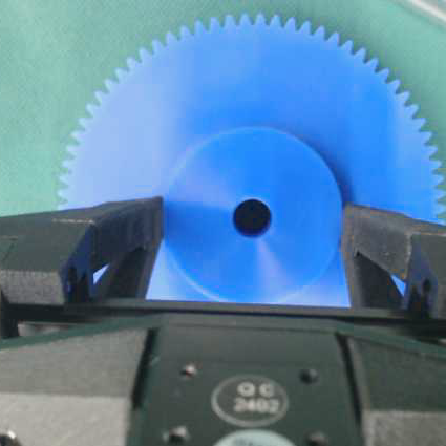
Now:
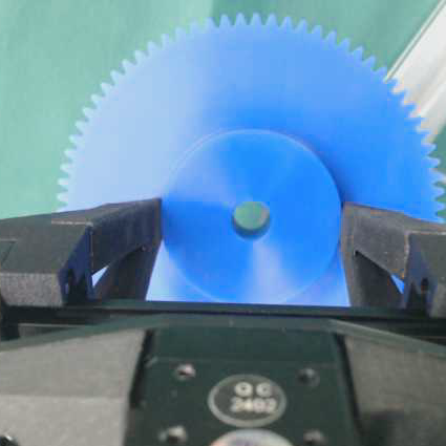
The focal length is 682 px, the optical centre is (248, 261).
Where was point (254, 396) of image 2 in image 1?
moved
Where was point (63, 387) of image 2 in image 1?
moved
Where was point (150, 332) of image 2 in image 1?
on the gripper
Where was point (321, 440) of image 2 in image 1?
on the gripper
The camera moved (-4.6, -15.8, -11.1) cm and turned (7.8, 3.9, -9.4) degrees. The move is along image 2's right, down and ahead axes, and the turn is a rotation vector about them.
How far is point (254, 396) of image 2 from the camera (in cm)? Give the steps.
In image 1: it moved, so can't triangulate
Depth ≈ 8.4 cm
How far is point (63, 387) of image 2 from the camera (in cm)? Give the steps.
In image 1: it moved, so can't triangulate
Depth ≈ 8.7 cm
